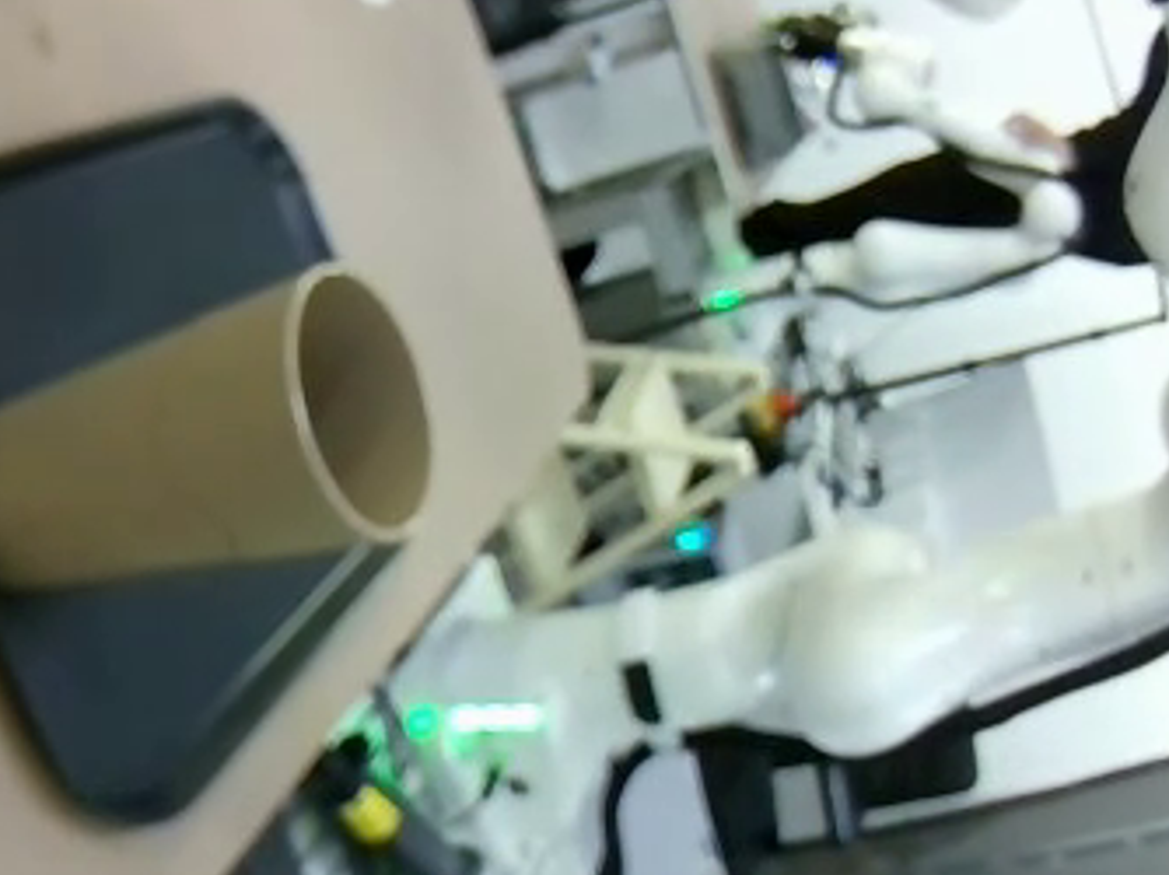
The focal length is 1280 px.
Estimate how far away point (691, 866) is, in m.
2.68
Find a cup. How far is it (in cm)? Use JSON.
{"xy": [250, 435], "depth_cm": 35.5}
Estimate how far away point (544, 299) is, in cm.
102.7
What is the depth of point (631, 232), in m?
2.40
